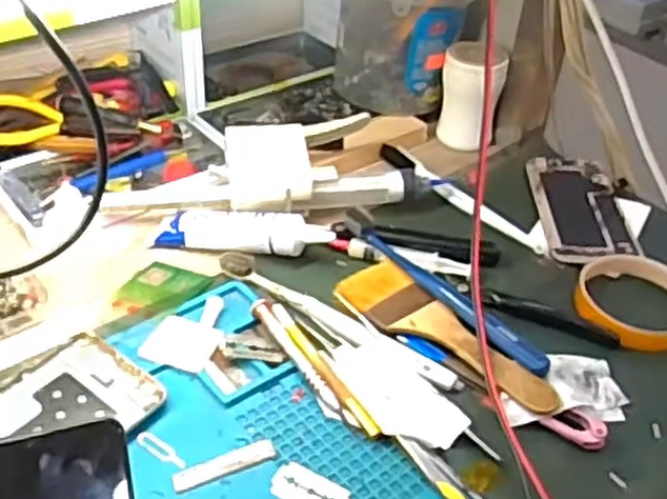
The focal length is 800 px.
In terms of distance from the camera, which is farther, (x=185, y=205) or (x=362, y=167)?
(x=362, y=167)

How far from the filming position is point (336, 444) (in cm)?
45.4

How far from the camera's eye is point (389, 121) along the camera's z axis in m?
0.718

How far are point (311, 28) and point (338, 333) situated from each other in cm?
45.8

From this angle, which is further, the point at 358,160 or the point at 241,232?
the point at 358,160

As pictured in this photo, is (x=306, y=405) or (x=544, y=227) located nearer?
(x=306, y=405)

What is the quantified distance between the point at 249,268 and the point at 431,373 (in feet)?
0.491

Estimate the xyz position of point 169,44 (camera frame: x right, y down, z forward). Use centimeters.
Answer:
(-14.2, -17.8, 69.9)

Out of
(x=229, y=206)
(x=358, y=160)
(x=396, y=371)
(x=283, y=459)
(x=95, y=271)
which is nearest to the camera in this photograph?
(x=283, y=459)

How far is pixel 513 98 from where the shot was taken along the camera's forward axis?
0.719m

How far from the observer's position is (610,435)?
1.572 feet

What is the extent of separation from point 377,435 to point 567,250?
24.1cm

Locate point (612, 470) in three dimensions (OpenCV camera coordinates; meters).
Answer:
(0.160, 0.126, 0.458)

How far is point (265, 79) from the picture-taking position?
0.800 m

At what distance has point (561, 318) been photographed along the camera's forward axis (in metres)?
0.548

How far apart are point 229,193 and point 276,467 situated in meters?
0.234

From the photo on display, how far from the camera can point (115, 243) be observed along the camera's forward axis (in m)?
0.592

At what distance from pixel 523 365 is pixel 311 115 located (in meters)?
0.350

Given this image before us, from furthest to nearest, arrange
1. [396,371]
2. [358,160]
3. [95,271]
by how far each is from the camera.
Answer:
[358,160] → [95,271] → [396,371]

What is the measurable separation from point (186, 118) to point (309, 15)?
0.225 m

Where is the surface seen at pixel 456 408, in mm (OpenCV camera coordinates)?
(72, 93, 469)

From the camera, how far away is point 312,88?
784 mm

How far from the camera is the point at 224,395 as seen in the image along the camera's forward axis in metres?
0.477
